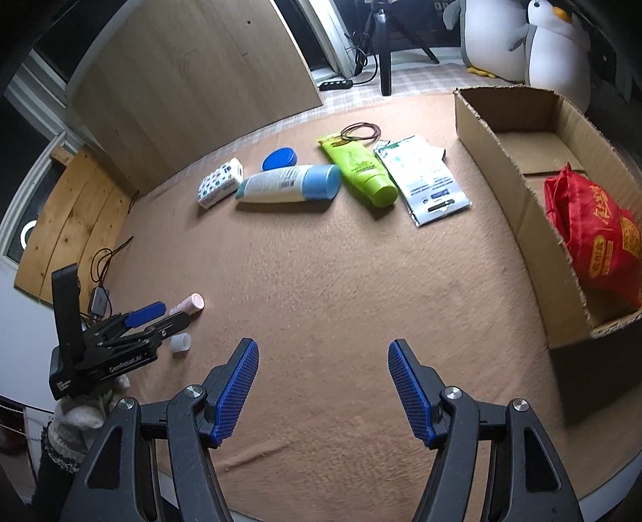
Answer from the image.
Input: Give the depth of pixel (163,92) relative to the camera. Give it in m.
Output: 0.308 m.
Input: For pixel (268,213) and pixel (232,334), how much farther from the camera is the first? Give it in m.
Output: 0.047 m.
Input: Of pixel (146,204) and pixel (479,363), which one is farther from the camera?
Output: Pixel (146,204).
